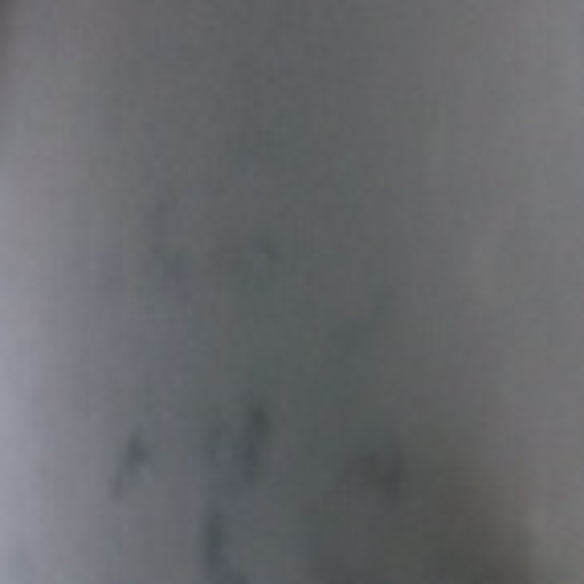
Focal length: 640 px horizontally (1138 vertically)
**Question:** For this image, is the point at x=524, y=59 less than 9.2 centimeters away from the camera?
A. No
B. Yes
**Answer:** A

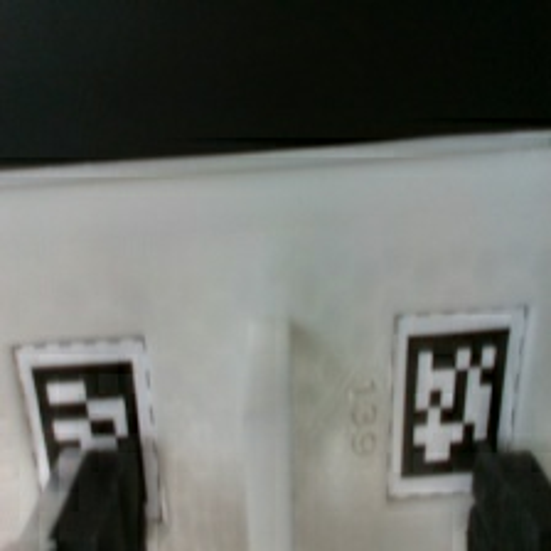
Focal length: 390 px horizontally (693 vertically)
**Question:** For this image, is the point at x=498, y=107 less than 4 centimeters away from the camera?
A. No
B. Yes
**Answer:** A

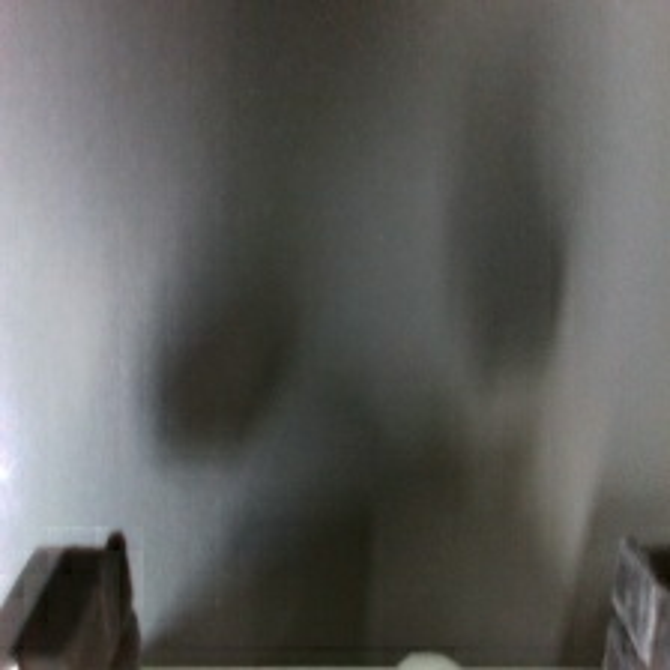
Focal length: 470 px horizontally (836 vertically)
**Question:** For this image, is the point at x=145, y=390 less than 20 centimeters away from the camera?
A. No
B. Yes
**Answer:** B

